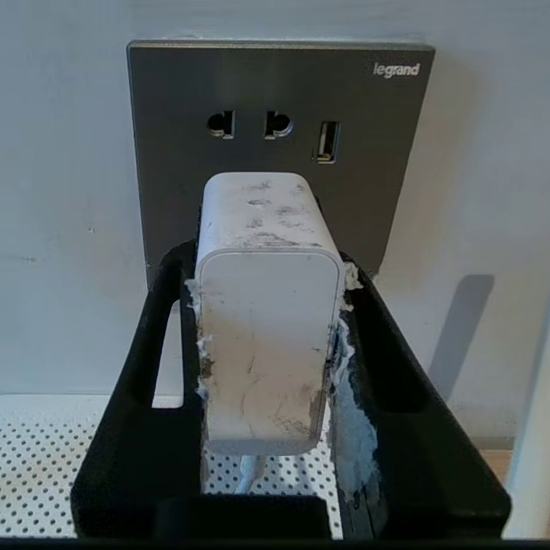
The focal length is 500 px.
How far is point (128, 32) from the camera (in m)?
0.148
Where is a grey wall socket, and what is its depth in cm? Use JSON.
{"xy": [353, 85], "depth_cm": 15.1}
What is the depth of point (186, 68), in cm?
14.6
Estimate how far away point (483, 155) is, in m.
0.173
